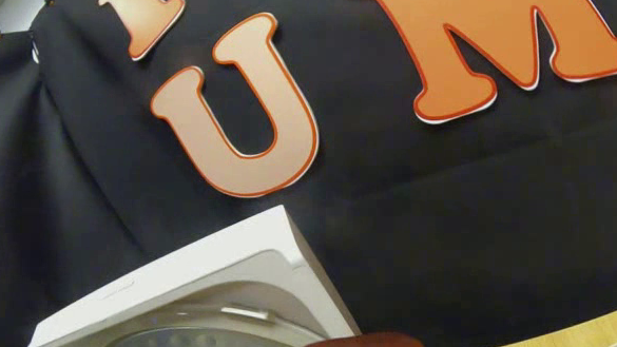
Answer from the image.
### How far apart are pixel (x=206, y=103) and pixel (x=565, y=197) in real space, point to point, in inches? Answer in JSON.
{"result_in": 23.9}

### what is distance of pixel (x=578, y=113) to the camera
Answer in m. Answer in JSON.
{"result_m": 0.359}

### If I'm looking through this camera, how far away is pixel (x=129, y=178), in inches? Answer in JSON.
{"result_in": 27.6}

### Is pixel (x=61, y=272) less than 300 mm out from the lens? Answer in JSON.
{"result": false}

